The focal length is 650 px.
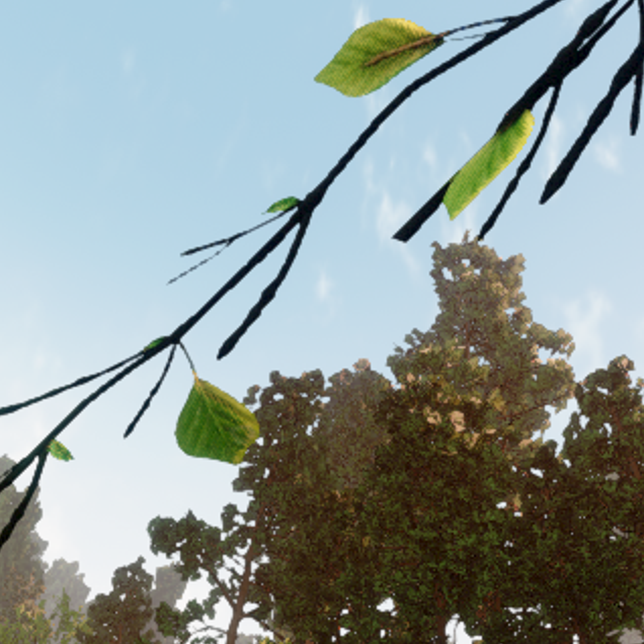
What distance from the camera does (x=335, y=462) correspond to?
207 ft

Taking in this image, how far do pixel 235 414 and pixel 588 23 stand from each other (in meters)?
1.51

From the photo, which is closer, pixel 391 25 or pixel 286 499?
pixel 391 25

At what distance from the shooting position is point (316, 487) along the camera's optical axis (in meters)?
46.2

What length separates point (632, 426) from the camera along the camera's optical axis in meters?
38.1

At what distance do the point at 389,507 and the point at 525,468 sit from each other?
27.9ft

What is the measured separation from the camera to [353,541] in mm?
35769

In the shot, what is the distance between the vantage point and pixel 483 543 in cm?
3113

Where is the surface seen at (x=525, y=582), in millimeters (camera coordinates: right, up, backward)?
(9257, -11953, -27877)

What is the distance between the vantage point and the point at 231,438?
2297mm

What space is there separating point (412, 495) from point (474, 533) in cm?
589

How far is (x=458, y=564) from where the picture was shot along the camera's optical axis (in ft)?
99.7

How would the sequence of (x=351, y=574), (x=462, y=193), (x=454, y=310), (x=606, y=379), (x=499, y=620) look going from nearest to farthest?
(x=462, y=193) → (x=499, y=620) → (x=351, y=574) → (x=606, y=379) → (x=454, y=310)

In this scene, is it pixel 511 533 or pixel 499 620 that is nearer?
pixel 499 620

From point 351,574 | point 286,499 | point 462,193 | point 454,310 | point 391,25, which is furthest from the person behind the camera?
point 454,310

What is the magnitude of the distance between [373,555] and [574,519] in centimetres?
1106

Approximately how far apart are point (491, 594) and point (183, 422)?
37200 millimetres

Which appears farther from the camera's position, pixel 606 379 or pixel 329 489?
pixel 329 489

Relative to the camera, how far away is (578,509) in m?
32.2

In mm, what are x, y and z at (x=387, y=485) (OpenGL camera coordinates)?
(3471, -8853, -33306)

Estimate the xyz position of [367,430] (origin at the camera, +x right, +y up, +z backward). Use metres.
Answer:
(4.11, -10.35, -58.27)

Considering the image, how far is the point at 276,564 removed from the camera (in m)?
42.4

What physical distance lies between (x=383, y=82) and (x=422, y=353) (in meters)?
49.2
